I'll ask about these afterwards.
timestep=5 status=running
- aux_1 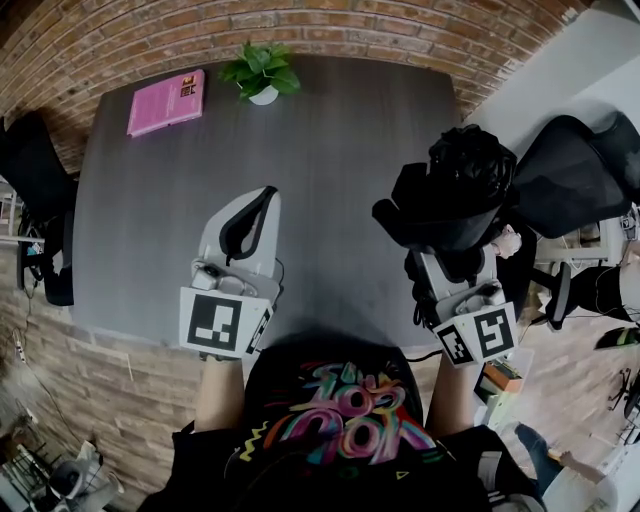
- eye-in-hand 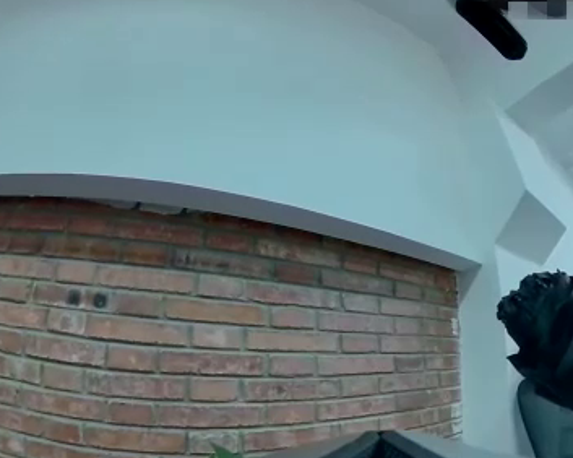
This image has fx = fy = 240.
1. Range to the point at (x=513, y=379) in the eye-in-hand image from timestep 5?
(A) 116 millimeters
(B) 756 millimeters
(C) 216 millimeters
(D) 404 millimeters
(D)
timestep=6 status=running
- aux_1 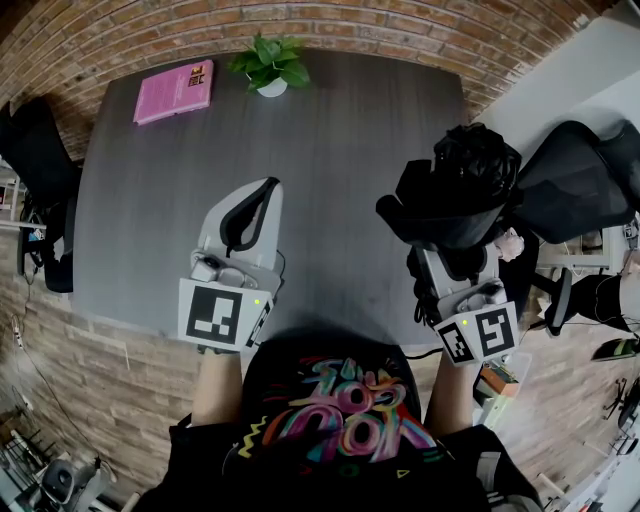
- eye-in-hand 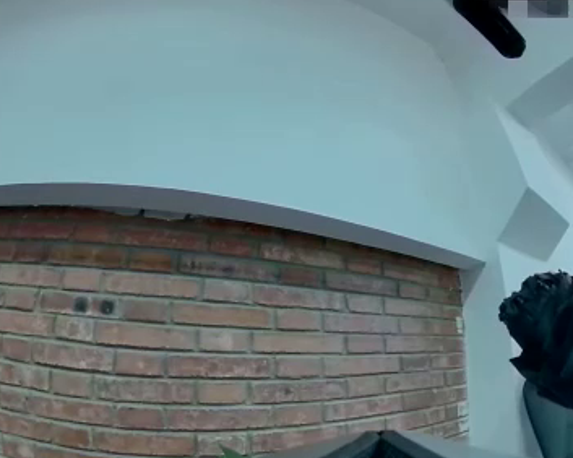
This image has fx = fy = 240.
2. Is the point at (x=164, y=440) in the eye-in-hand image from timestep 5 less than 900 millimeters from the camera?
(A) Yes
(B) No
(A)
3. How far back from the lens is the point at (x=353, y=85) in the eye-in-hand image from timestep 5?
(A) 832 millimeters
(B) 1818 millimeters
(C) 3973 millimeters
(A)
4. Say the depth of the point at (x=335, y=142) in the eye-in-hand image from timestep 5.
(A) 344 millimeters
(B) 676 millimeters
(B)
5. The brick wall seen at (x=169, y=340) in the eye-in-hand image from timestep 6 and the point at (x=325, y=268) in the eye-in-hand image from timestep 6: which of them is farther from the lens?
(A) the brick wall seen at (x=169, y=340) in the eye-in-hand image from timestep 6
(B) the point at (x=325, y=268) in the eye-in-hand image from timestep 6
(B)
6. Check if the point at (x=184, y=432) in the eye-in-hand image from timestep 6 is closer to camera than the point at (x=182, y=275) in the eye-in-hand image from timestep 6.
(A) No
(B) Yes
(B)
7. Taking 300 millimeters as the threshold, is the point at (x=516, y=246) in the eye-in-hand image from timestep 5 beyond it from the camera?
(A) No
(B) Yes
(B)
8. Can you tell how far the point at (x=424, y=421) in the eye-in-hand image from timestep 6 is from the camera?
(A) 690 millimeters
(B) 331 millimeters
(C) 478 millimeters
(C)
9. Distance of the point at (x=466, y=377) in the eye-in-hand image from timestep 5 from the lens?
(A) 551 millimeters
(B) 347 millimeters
(A)
